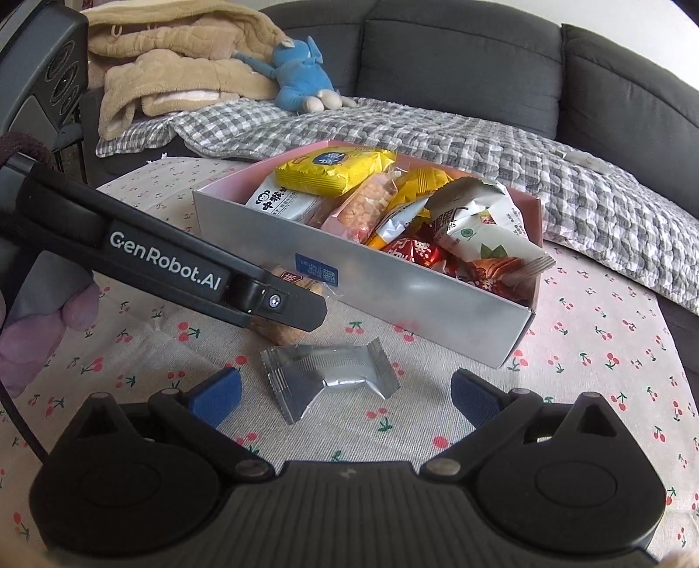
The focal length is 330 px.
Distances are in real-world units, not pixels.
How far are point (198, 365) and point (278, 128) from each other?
0.41m

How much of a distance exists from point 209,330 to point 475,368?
0.504 ft

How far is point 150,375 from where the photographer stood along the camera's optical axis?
14.7 cm

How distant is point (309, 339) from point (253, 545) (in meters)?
0.14

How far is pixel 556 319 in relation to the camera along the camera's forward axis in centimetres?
20.5

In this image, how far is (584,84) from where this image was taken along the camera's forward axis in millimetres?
523

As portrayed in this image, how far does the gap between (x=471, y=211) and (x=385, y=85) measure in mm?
766

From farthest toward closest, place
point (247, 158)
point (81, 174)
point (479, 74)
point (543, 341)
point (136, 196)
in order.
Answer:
point (81, 174) > point (479, 74) > point (247, 158) > point (136, 196) > point (543, 341)

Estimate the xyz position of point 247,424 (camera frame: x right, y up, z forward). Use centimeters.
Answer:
(-4.5, -5.7, 13.5)

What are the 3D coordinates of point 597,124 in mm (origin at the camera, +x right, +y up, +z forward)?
(621, 429, 536)

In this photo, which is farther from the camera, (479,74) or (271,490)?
(479,74)

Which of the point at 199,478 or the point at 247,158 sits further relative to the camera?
the point at 247,158

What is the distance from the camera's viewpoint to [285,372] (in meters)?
0.14

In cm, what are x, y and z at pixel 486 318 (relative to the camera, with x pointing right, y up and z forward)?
(7.2, -1.1, 15.7)

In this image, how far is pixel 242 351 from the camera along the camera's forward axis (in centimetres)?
16.7

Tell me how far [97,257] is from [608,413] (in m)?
0.14

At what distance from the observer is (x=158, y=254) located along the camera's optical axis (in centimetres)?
7.7

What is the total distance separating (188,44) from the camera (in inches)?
24.31

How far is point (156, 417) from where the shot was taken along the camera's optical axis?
7.5 cm

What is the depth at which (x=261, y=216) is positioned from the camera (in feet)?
0.66

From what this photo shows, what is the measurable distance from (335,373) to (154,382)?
0.315 ft

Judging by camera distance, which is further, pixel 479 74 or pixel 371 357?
pixel 479 74

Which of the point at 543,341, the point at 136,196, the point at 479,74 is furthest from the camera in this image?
the point at 479,74
